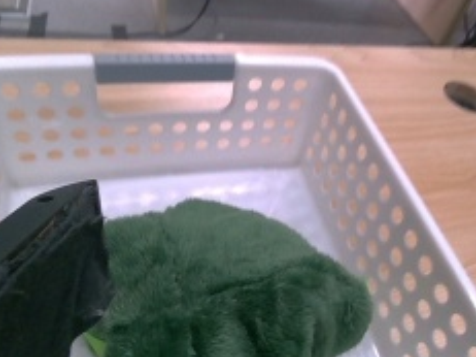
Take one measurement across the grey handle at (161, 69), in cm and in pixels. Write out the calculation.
Physical size: about 7.6 cm
Edges: (95, 69), (233, 69)
Apparent size = 233 - 95 = 138 px
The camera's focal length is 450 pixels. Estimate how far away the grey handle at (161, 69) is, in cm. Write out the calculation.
Depth = focal length * physical size / apparent size = 450 * 7.6 / 138 = 24.8 cm
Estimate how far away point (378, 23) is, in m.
2.016
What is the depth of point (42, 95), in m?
0.239
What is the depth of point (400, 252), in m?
0.228
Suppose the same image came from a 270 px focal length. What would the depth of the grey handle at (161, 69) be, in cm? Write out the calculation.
Depth = focal length * physical size / apparent size = 270 * 7.6 / 138 = 14.9 cm
